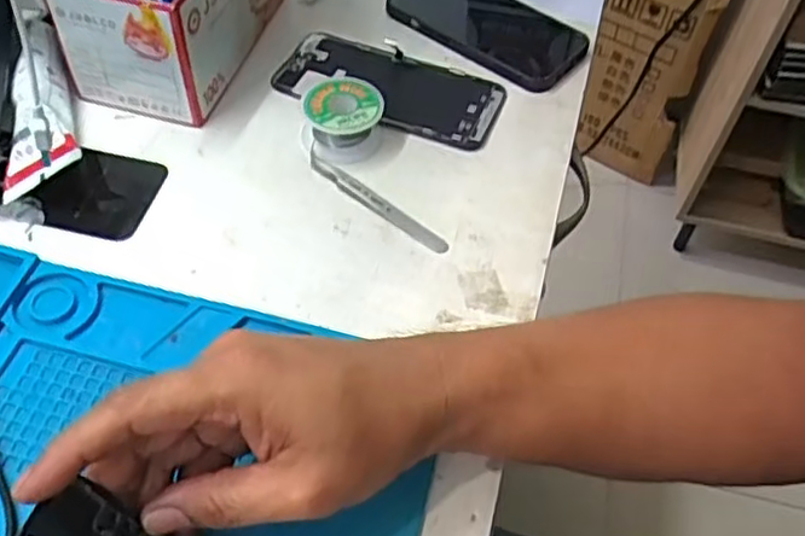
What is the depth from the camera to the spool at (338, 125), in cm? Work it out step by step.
Edges: (343, 76), (343, 162)
Actual size across the line of sight: about 5.7 cm
Apparent size = 162 - 76 = 86 px
Focal length: about 780 px
Distance = focal length * actual size / apparent size = 780 * 5.7 / 86 = 51.7 cm
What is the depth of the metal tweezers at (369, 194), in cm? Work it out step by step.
Edges: (307, 152), (443, 253)
Actual size across the line of sight: about 10.7 cm
Apparent size = sqrt((443 - 307)^2 + (253 - 152)^2) = 169 px
Distance = focal length * actual size / apparent size = 780 * 10.7 / 169 = 49.4 cm
